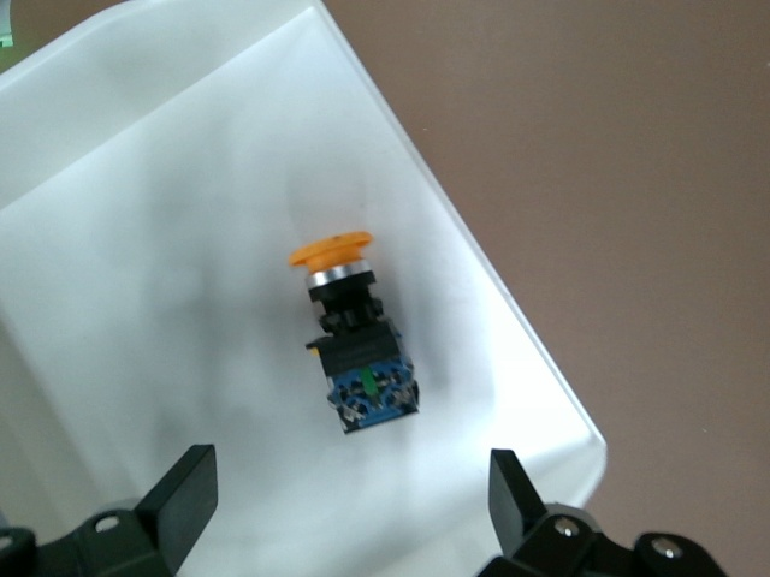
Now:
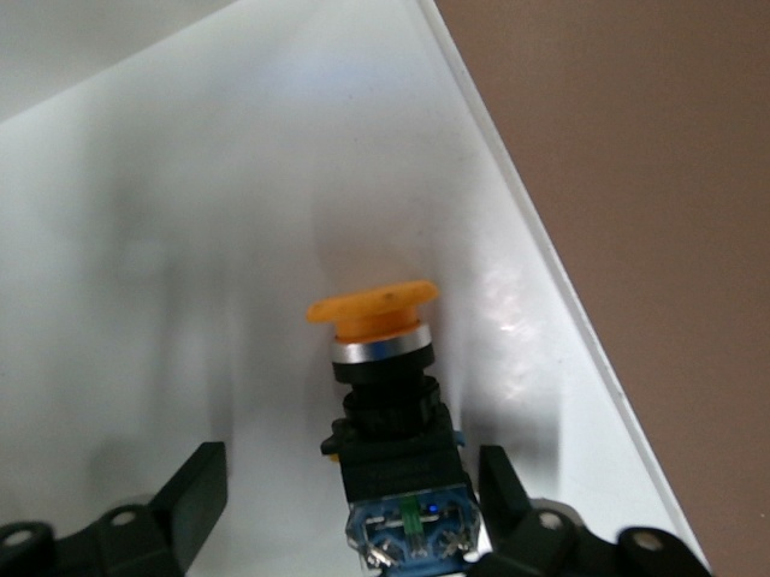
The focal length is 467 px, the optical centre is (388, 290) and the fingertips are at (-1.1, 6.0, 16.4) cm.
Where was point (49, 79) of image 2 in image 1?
[103, 130]
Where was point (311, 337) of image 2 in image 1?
[296, 281]
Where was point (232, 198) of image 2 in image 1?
[233, 201]
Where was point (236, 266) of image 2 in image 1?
[242, 246]
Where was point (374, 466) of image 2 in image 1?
[340, 351]
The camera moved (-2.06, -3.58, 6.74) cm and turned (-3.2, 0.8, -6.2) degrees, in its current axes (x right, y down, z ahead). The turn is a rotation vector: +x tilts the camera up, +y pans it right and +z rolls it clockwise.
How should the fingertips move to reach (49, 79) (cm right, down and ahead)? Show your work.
Match in image 1: (103, 130)
Lens distortion: small
Corrected for the turn = (103, 130) rotated by (3.2, -0.8, 6.2) degrees = (108, 67)
Disparity in x = 108 - 49 = 59 px
Pixels from centre = 108 - 388 = -280 px
Depth = (focal length * move right - pixels from centre * move ahead) / disparity = (467 * (-2.06) - (-280) * 6.74) / 59 = (-962.02 - (-1887.2)) / 59 = 925.18 / 59 = 15.7 cm
Right of the camera = (x - centre x) * depth / focal length = (49 - 388) * 15.7 / 467 = -11.4 cm
Down from the camera = (y - centre y) * depth / focal length = (79 - 290) * 15.7 / 467 = -7.1 cm
Offset = (right, down, depth) - fingertips = (-11.4, -7.1, 15.7) - (-1.1, 6.0, 16.4) = (-10.3, -13.1, -0.7) cm
If I closed now, would that point be between the fingertips? no
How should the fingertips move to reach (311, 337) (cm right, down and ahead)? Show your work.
Match in image 1: (296, 281)
Lens distortion: small
Corrected for the turn = (296, 281) rotated by (3.2, -0.8, 6.2) degrees = (292, 245)
Disparity in y = 245 - 337 = -92 px
Pixels from centre = 245 - 290 = -45 px
Depth = (focal length * move down - pixels from centre * move ahead) / disparity = (467 * (-3.58) - (-45) * 6.74) / (-92) = (-1671.86 - (-303.3)) / (-92) = -1368.56 / (-92) = 14.9 cm
Right of the camera = (x - centre x) * depth / focal length = (311 - 388) * 14.9 / 467 = -2.5 cm
Down from the camera = (y - centre y) * depth / focal length = (337 - 290) * 14.9 / 467 = 1.5 cm
Offset = (right, down, depth) - fingertips = (-2.5, 1.5, 14.9) - (-1.1, 6.0, 16.4) = (-1.4, -4.5, -1.5) cm
If I closed now, would that point be between the fingertips? no
